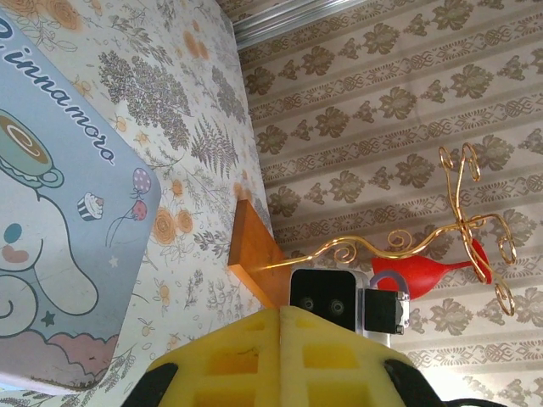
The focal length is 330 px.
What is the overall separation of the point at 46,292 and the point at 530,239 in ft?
2.307

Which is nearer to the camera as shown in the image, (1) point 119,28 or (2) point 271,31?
(1) point 119,28

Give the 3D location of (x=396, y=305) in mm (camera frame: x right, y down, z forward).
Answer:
(66, 55, 178)

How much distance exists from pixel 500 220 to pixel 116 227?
0.658 metres

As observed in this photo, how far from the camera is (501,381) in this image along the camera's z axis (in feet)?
1.901

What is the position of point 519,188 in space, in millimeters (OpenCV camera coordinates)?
(439, -28, 586)

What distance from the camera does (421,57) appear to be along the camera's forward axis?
64.9 cm

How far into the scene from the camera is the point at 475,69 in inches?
24.33

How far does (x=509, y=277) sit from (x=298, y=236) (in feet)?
1.289

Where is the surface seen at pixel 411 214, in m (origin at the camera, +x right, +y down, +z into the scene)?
(0.266, 0.019, 0.639)

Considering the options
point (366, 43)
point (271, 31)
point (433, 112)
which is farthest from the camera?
point (271, 31)

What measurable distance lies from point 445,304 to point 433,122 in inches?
13.68

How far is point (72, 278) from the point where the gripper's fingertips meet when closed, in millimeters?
105

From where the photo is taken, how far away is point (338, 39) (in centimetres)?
70.1

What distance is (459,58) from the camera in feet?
2.060

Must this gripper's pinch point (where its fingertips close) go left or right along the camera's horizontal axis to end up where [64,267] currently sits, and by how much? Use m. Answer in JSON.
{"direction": "left", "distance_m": 0.094}

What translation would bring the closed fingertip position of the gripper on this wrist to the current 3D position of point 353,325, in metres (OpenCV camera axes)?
(0.040, 0.030, 0.081)

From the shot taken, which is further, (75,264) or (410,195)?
(410,195)

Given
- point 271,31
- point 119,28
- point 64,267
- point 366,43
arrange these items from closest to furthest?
point 64,267, point 119,28, point 366,43, point 271,31

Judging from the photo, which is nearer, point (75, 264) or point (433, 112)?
point (75, 264)

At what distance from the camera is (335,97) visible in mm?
697

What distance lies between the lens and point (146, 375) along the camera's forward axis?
0.199ft

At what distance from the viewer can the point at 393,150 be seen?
0.656 m

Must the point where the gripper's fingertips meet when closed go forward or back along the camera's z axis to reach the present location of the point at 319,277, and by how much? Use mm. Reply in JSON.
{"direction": "forward", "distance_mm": 97}

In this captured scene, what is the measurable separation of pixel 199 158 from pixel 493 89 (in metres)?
0.554

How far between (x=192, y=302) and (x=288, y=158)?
437 mm

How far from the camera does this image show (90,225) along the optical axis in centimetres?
16.0
